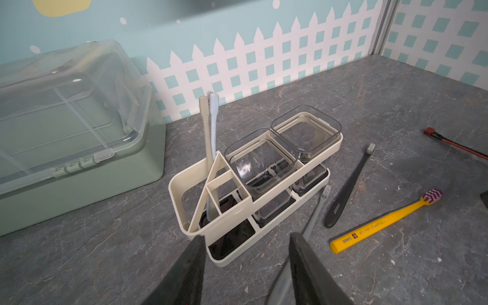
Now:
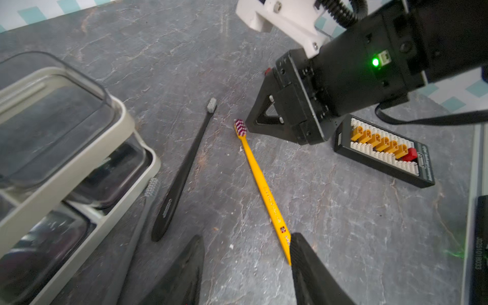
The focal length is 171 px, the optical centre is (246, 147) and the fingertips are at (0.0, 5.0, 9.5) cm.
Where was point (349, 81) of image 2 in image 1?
out of view
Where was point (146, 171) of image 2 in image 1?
[323, 180]
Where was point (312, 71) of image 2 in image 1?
out of view
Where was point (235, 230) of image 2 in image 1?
[396, 250]
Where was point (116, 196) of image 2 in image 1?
[306, 188]
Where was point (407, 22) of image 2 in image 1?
out of view
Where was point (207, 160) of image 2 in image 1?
[365, 187]
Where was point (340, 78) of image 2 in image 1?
out of view
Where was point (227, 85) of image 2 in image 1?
[381, 136]
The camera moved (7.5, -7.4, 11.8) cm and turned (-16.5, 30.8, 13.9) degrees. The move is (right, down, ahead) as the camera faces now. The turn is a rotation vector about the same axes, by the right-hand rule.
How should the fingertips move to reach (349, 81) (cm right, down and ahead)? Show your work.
Same point in image 1: out of view, so can't triangulate
Estimated depth ≈ 12.8 cm
Right of the camera ≈ 7.7 cm
Down from the camera ≈ -4.7 cm
From the fingertips = (right, down, depth) − fingertips = (7.7, -4.7, 12.8) − (0.0, 5.0, 9.5) = (7.7, -9.7, 3.3) cm
If I closed now, would that point be between the fingertips? no
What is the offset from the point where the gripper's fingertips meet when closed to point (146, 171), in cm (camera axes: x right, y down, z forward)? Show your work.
Same point in image 1: (323, 180)
Lens distortion: small
With the camera's turn undone = (323, 180) rotated by (16.5, -30.8, -13.9) degrees = (226, 122)
Parallax in x = 226 − 146 = 80 px
Pixels from centre = 226 − 246 = -20 px
Depth = (focal length × move right − pixels from centre × move ahead) ÷ parallax = (171 × 7.5 − (-20) × 11.8) ÷ 80 = (1282.5 − (-236)) ÷ 80 = 1518.5 ÷ 80 = 19.0 cm
Right of the camera ≈ -11.1 cm
Down from the camera ≈ 2.4 cm
From the fingertips = (right, down, depth) − fingertips = (-11.1, 2.4, 19.0) − (0.0, 5.0, 9.5) = (-11.1, -2.6, 9.5) cm
If I closed now, would that point be between the fingertips? no
